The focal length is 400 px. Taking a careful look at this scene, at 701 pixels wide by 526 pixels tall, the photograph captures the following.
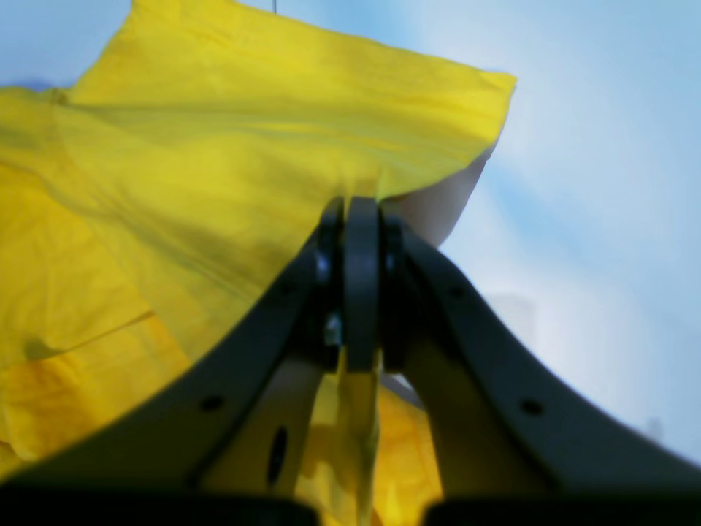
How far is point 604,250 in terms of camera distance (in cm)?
17.0

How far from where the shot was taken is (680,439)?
0.166 m

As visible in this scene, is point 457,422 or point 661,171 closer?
point 457,422

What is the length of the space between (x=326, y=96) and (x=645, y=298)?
16.5cm

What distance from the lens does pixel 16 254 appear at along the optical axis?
0.750 feet

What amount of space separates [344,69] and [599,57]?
0.110 m

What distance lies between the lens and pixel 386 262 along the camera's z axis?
0.095m

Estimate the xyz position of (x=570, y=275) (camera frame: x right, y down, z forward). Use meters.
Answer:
(0.098, 0.006, 0.174)

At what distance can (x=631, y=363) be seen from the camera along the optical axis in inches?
6.67

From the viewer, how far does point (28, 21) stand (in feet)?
0.769

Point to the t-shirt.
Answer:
[157, 183]

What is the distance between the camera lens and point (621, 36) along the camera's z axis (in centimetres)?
16.4

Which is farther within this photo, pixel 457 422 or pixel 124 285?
pixel 124 285

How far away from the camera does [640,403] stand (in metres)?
0.169

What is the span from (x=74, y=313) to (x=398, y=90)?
0.201 metres

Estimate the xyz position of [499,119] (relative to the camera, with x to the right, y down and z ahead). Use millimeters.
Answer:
(66, -63, 172)
